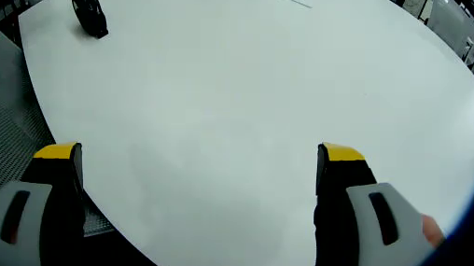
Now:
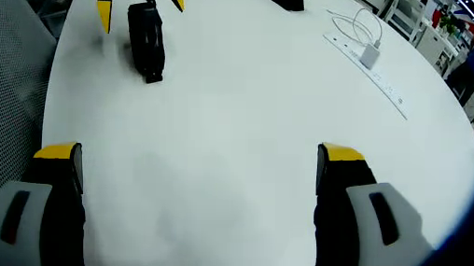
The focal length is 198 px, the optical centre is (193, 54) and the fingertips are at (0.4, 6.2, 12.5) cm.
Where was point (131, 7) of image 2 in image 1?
out of view
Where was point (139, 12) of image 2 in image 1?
out of view
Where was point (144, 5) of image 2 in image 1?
out of view
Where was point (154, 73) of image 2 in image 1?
[101, 31]
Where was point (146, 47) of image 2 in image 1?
[92, 13]
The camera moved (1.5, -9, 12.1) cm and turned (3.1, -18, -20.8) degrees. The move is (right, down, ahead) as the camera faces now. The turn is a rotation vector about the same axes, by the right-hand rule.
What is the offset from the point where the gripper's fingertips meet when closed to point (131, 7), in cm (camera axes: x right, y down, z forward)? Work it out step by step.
In image 1: out of view, so can't triangulate
Depth by eye ≈ 27.3 cm
Right of the camera ≈ -9.1 cm
Down from the camera ≈ -6.9 cm
From the fingertips = (right, down, depth) − fingertips = (-9.1, -6.9, 27.3) − (0.4, 6.2, 12.5) = (-9.5, -13.1, 14.8) cm
If I closed now, would that point be between the fingertips? no
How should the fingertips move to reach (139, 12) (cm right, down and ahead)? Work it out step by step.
In image 1: out of view, so can't triangulate
Depth by eye ≈ 25.7 cm
Right of the camera ≈ -7.3 cm
Down from the camera ≈ -5.6 cm
From the fingertips = (right, down, depth) − fingertips = (-7.3, -5.6, 25.7) − (0.4, 6.2, 12.5) = (-7.7, -11.8, 13.2) cm
If I closed now, would that point be between the fingertips? no
